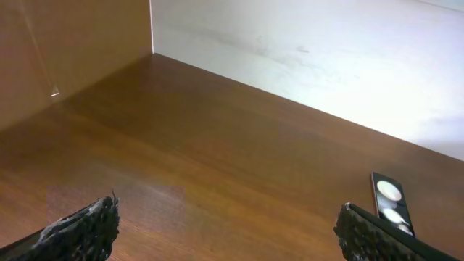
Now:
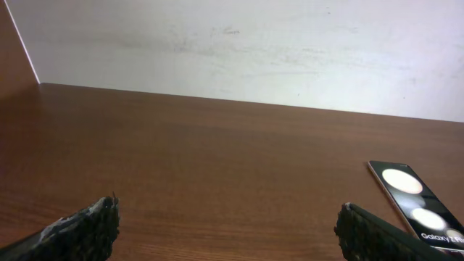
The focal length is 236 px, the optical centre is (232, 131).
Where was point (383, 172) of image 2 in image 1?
[379, 181]
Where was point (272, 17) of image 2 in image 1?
[336, 47]
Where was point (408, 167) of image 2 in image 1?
[399, 184]
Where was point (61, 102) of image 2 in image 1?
[170, 73]
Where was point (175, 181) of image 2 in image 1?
[244, 150]
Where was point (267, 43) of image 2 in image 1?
[327, 65]
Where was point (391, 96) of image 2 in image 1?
[415, 127]
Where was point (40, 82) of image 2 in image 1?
[154, 52]
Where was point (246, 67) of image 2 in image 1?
[306, 78]
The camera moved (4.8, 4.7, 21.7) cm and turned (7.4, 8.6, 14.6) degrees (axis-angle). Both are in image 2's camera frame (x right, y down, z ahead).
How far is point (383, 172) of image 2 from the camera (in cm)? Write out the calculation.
Same point in image 1: (379, 181)
Lens distortion: small
Corrected for the turn = (379, 181) rotated by (-7.4, -8.6, -14.6) degrees = (348, 175)
Shift in x = 348 - 383 = -35 px
Pixels from centre = 348 - 232 = 116 px
Depth = (focal length * move right - pixels from centre * move ahead) / shift = (236 * 4.8 - 116 * 21.7) / (-35) = (1132.8 - 2517.2) / (-35) = -1384.4 / (-35) = 39.6 cm
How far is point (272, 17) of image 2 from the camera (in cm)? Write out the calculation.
Same point in image 1: (336, 47)
Lens distortion: small
Corrected for the turn = (336, 47) rotated by (-7.4, -8.6, -14.6) degrees = (275, 66)
Shift in y = 66 - 17 = 49 px
Pixels from centre = 66 - 131 = -65 px
Depth = (focal length * move down - pixels from centre * move ahead) / shift = (236 * 4.7 - (-65) * 21.7) / 49 = (1109.2 - (-1410.5)) / 49 = 2519.7 / 49 = 51.4 cm
